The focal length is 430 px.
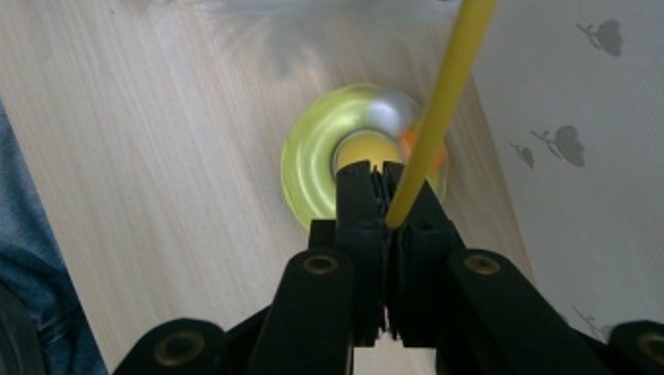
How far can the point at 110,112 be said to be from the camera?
266 millimetres

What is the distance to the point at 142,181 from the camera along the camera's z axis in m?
0.270

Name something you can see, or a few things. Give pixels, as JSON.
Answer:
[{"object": "thin yellow wand", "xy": [450, 83]}]

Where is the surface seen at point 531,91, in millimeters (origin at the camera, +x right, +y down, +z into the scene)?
(93, -45, 195)

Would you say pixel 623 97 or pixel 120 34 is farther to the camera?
pixel 120 34

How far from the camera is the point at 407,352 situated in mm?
279

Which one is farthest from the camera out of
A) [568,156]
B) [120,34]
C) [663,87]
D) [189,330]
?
[120,34]

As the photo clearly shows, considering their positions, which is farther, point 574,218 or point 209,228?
point 209,228

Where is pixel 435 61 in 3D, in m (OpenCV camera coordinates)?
(0.065, -0.079, 0.264)

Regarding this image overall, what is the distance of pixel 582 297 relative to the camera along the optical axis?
0.213 m

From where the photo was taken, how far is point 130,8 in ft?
0.858

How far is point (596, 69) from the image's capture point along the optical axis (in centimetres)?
14.6

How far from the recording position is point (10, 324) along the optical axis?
27.9 centimetres

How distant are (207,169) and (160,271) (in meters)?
0.072

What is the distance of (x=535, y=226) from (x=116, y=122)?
260 mm

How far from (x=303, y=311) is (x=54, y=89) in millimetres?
274

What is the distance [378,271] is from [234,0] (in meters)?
0.233

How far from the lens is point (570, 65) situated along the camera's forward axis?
16.0 centimetres
